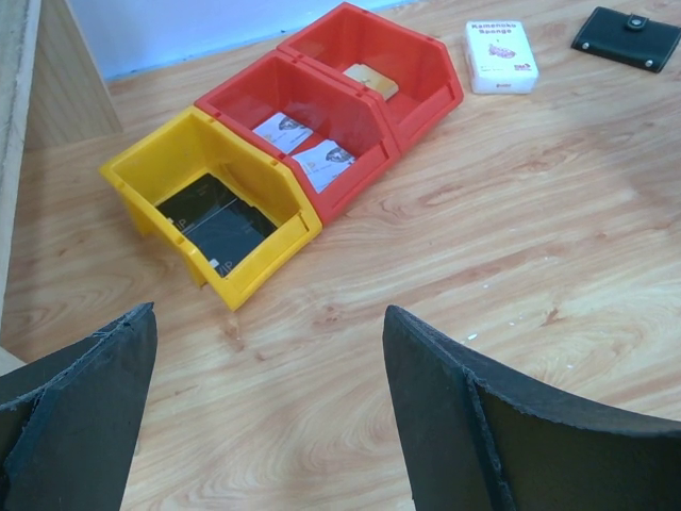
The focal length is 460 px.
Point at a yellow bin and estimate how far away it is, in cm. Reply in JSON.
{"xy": [190, 148], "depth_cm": 48.7}
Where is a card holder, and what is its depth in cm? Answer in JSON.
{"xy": [624, 37], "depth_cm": 56.9}
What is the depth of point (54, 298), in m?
0.448
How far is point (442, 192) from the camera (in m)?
0.484
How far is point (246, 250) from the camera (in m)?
0.454
